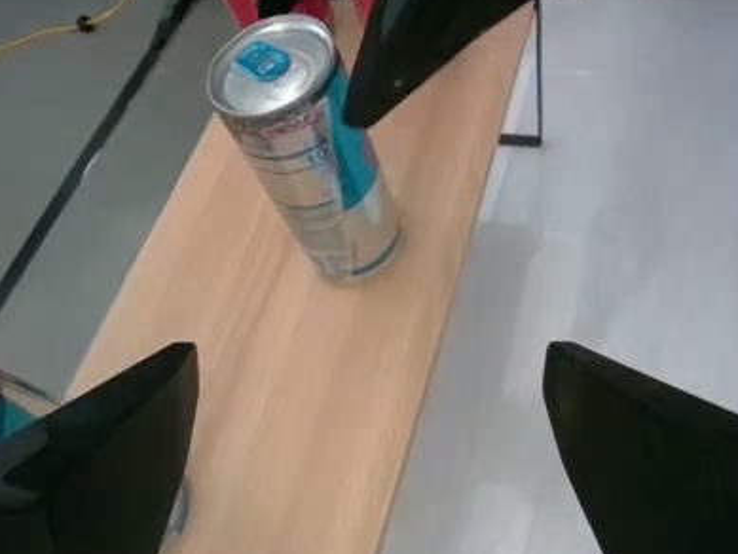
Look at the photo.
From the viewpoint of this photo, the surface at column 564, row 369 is four inches away.
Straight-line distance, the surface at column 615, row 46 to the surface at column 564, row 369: twenty-one inches.
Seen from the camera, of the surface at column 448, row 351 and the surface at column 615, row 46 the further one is the surface at column 615, row 46.
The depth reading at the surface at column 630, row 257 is eighteen inches.
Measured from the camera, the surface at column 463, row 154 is fourteen inches away.
